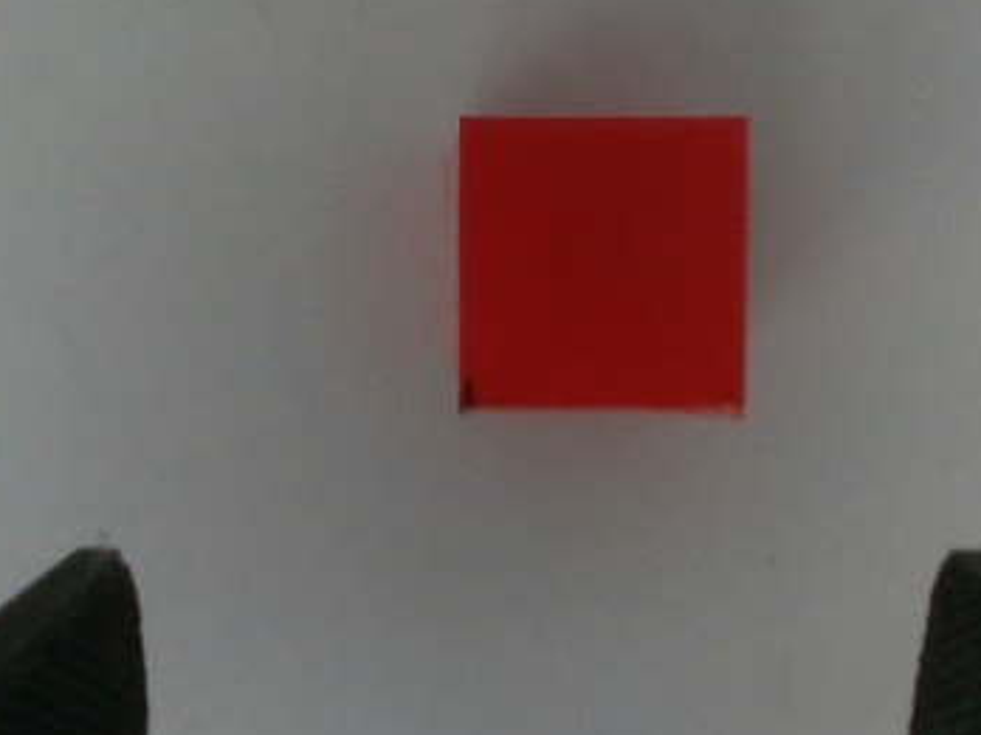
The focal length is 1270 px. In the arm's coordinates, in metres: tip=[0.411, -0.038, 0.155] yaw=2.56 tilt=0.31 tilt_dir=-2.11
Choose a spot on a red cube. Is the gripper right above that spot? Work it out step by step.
Red cube: pixel (601, 198)
Going straight down, the gripper lands at: (504, 431)
Gap right in the picture ~ 0.015 m
Gap up in the picture ~ 0.046 m
Picture right, in the arm's axes = (cos(yaw), sin(yaw)) = (cos(2.56), sin(2.56)) = (-0.836, 0.549)
Picture up, in the arm's axes = (-sin(yaw), cos(yaw)) = (-0.549, -0.836)
Move = gap right * picture right + gap up * picture up = 0.015 * (-0.836, 0.549) + 0.046 * (-0.549, -0.836) = (-0.038, -0.030) m
Target = tip + move = (0.411, -0.038) + (-0.038, -0.030) = (0.373, -0.068) m
Length of the move = sqrt((-0.038)**2 + (-0.030)**2) = 0.048 m
Lined up (within 0.02 m)? 0.048 >= 0.02, so no
